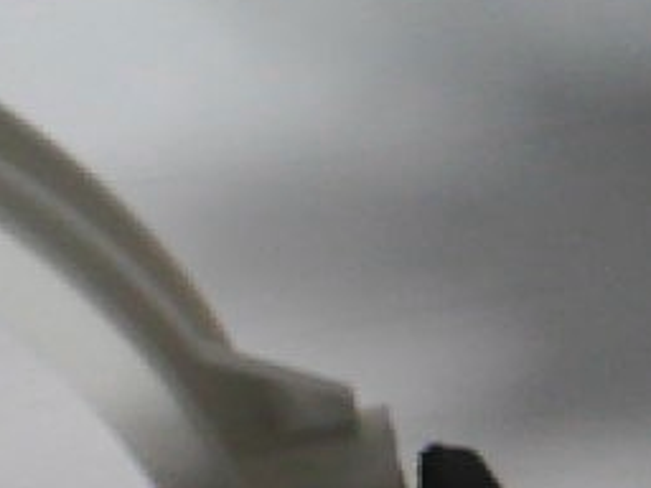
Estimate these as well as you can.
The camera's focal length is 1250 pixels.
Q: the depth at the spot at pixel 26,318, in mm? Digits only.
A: 86
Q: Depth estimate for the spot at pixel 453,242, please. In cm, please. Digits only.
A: 18.4
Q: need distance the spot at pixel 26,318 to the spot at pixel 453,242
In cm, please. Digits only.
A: 10.6
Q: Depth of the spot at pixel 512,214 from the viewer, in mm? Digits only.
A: 182
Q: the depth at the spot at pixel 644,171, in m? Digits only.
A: 0.179
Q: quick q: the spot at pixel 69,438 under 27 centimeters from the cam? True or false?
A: True
